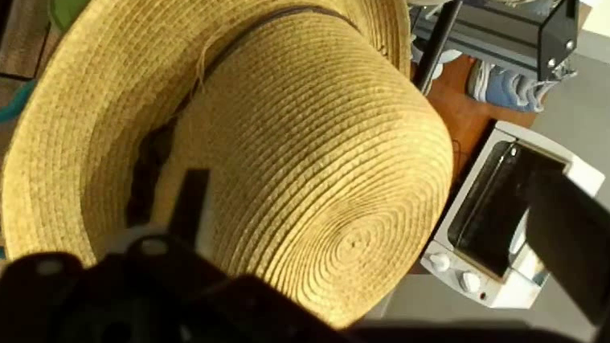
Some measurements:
Tell me if the point at <279, 23> is beyond 20 centimeters from the camera. Answer yes or no.

Yes.

Estimate how far the point at <187, 325> lies from the point at <92, 106> in the physical scene. Tell me briefly.

Roughly 22.2 centimeters.

how far between the point at <279, 23> and the point at <212, 232>
Tell me briefly.

Straight line: 11.5 centimeters.

From the camera's viewpoint, is the point at <187, 325> closer in than the point at <92, 106>? Answer yes or no.

Yes.

Is the camera closer to the point at <397, 161> than to the point at <55, 277>? Answer yes or no.

No.

The point at <481, 139> closer than the point at <212, 232>? Answer yes or no.

No.

Checking: how far is the point at <55, 277> from the point at <481, 139>? Tell me briefly.

roughly 127.4 centimeters

